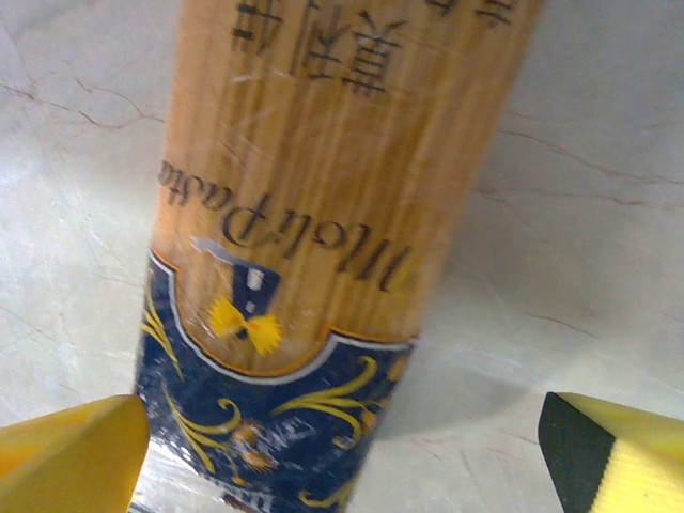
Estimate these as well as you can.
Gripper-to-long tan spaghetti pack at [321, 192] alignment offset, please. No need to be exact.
0 centimeters left and 5 centimeters up
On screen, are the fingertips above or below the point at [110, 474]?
Above
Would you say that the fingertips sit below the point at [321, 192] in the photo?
Yes
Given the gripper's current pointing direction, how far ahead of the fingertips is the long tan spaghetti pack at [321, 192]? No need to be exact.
Around 2 centimeters
